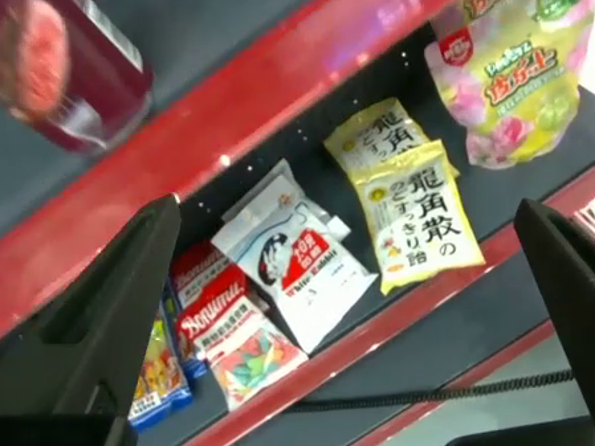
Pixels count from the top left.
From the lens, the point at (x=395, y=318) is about 21.9 in away.
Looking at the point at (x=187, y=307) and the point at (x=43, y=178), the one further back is the point at (x=187, y=307).
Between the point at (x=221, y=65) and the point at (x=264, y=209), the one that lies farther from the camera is the point at (x=264, y=209).
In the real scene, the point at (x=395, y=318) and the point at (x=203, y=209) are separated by 13.5 in, point to point.
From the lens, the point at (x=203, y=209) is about 27.6 in away.
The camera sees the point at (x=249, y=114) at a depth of 8.7 in.
